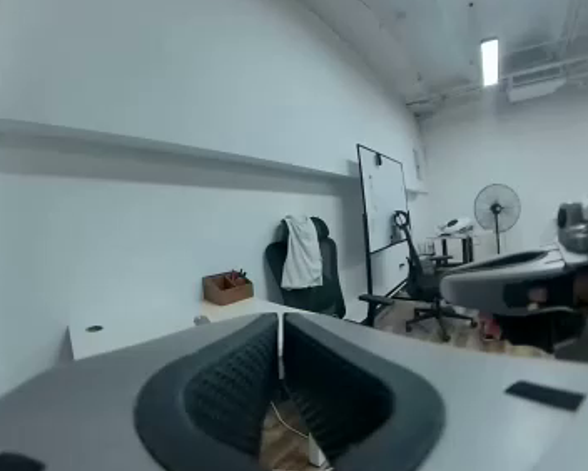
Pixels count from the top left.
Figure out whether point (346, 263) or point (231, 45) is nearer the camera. point (231, 45)
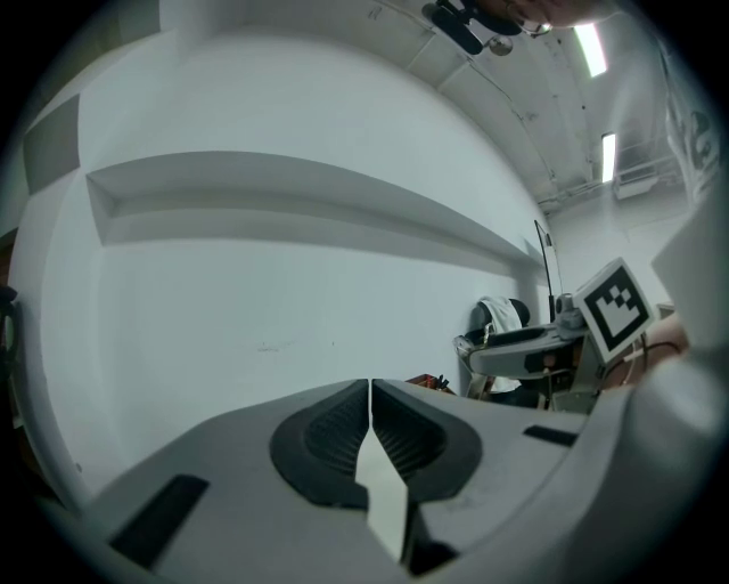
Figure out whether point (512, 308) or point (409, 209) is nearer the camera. point (409, 209)
